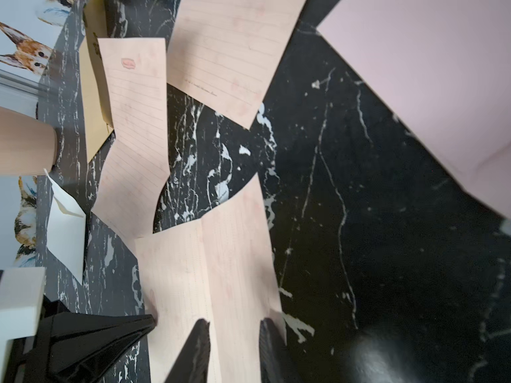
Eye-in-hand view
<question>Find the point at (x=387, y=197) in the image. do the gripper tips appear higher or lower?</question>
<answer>lower</answer>
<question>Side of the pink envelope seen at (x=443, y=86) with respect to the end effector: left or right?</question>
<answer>right</answer>
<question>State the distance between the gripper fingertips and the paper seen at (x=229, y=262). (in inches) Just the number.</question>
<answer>2.9</answer>
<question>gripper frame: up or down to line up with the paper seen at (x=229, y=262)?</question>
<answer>down</answer>
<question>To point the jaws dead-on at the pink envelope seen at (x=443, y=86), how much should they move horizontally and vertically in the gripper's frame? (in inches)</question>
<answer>3.5 right, then 3.4 up</answer>
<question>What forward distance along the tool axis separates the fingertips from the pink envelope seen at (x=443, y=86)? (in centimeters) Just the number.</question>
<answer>4.4</answer>
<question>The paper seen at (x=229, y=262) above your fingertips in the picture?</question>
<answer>yes</answer>
